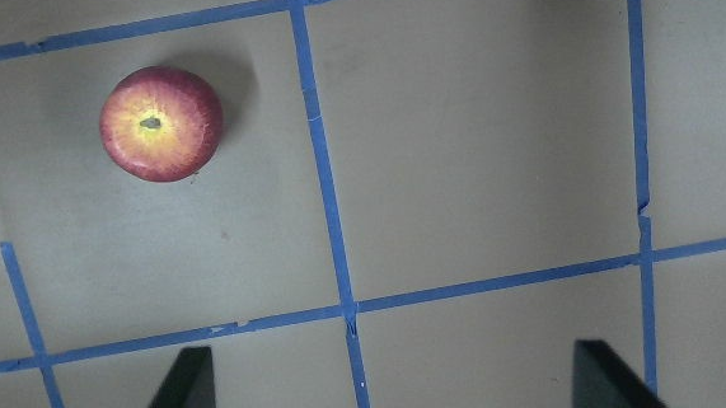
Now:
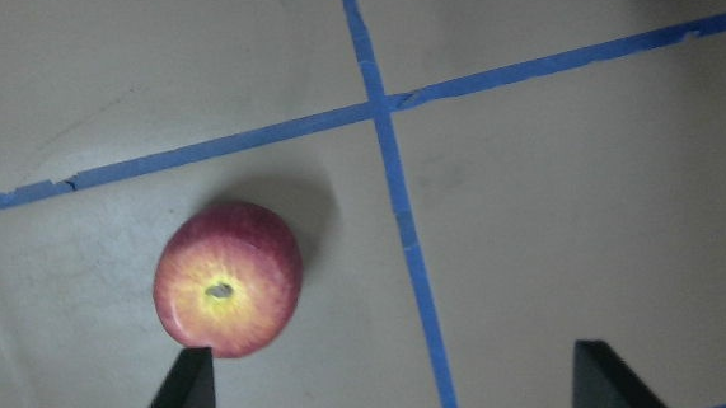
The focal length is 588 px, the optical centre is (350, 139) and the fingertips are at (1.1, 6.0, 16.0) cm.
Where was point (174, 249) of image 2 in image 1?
[118, 89]
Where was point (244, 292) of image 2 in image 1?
[170, 126]
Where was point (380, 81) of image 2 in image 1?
out of view
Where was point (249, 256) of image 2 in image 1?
[176, 97]
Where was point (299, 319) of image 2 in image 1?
[221, 170]
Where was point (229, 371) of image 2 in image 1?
[161, 210]
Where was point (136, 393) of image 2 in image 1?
[84, 224]
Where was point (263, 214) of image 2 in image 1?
[194, 76]
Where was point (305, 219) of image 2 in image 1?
[230, 89]
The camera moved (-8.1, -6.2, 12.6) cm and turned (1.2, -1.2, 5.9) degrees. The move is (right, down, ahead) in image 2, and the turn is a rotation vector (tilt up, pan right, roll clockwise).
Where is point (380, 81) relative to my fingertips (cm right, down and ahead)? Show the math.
Same point in image 1: out of view, so can't triangulate
Depth ≈ 28.6 cm
Right of the camera = (x - centre x) · depth / focal length = (380 - 350) · 28.6 / 588 = 1.5 cm
Down from the camera = (y - centre y) · depth / focal length = (81 - 139) · 28.6 / 588 = -2.8 cm
From the fingertips = (right, down, depth) - fingertips = (1.5, -2.8, 28.6) - (1.1, 6.0, 16.0) = (0.4, -8.8, 12.6) cm
Would closing now pinch that exact spot? no
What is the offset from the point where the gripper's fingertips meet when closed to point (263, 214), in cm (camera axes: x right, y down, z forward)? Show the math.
Same point in image 1: (194, 76)
Lens distortion: small
With the camera's turn undone = (194, 76) rotated by (-1.2, 1.2, -5.9) degrees = (202, 104)
Disparity in y = 104 - 214 = -110 px
Pixels from centre = 104 - 139 = -35 px
Depth = (focal length · move down - pixels from centre · move ahead) / disparity = (588 · (-6.2) - (-35) · 12.6) / (-110) = (-3645.6 - (-441)) / (-110) = -3204.6 / (-110) = 29.1 cm
Right of the camera = (x - centre x) · depth / focal length = (263 - 350) · 29.1 / 588 = -4.3 cm
Down from the camera = (y - centre y) · depth / focal length = (214 - 139) · 29.1 / 588 = 3.7 cm
From the fingertips = (right, down, depth) - fingertips = (-4.3, 3.7, 29.1) - (1.1, 6.0, 16.0) = (-5.4, -2.3, 13.1) cm
Would closing now pinch that exact spot? no
